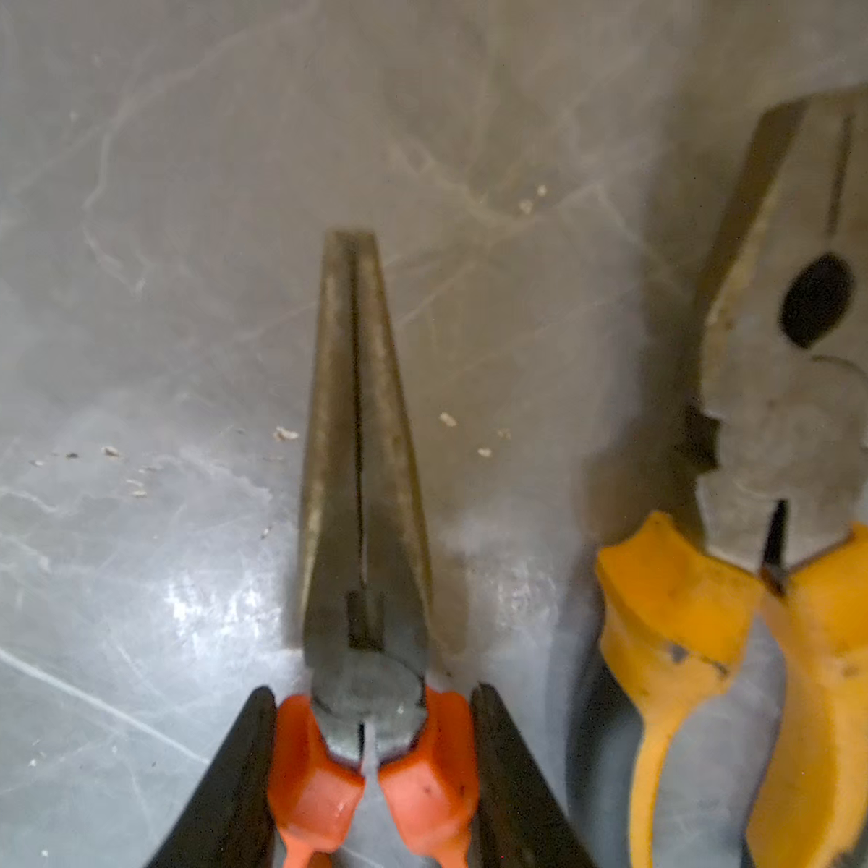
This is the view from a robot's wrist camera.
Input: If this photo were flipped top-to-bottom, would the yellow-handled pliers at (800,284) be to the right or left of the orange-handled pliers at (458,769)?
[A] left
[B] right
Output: [B] right
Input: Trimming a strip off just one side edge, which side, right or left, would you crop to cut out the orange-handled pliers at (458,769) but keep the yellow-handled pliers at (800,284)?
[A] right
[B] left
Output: [B] left
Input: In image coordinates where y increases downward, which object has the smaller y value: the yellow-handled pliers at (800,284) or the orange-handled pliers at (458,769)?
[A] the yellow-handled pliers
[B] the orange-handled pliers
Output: [A] the yellow-handled pliers
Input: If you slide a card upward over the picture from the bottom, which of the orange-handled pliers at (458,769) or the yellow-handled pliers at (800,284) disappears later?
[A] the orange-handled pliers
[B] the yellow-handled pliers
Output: [B] the yellow-handled pliers
